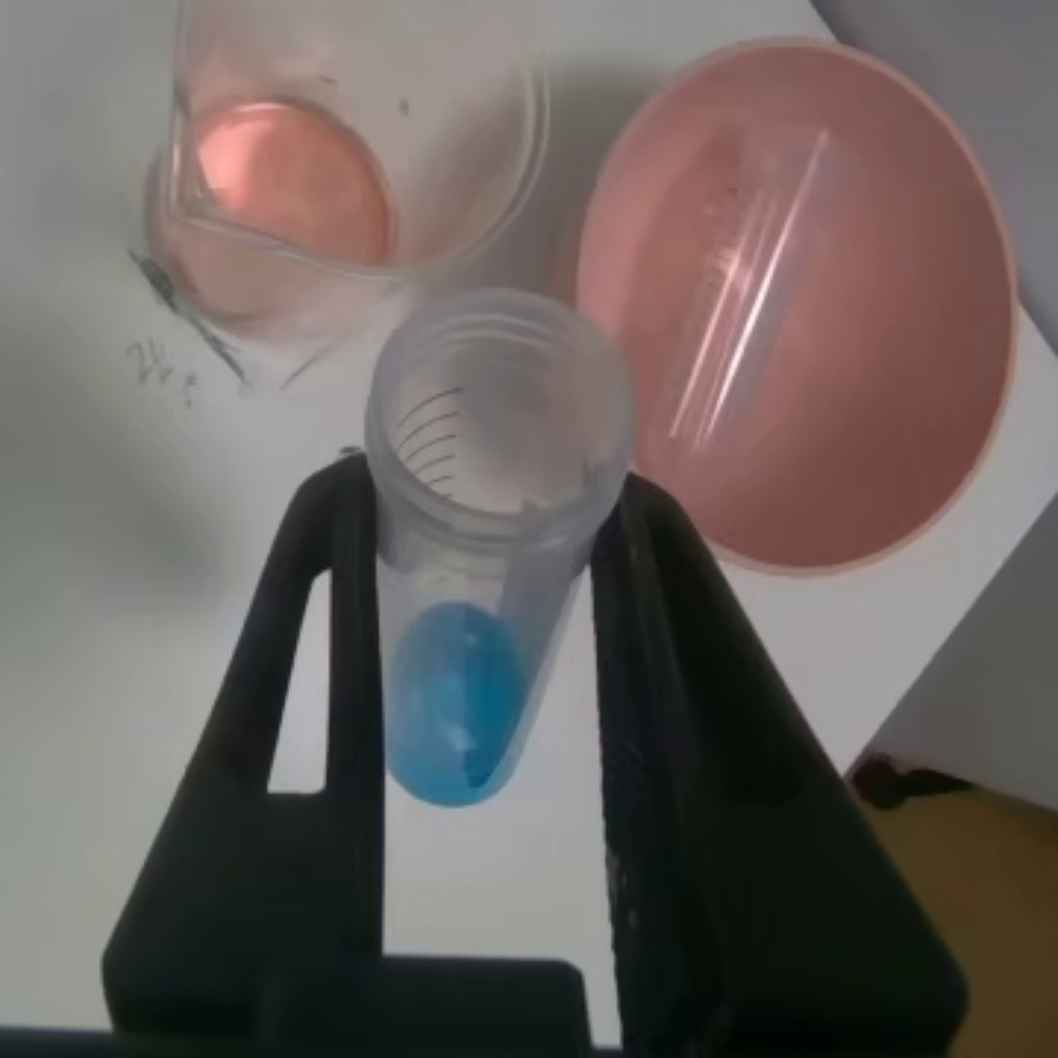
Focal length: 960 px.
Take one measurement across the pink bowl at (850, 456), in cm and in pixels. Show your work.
Actual span ≈ 14.7 cm
Edge pixels: (710, 56), (899, 544)
Span in the image = √((899 − 710)² + (544 − 56)²) = 523 px
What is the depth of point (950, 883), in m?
1.29
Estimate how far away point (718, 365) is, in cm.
32.2
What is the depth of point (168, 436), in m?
0.29
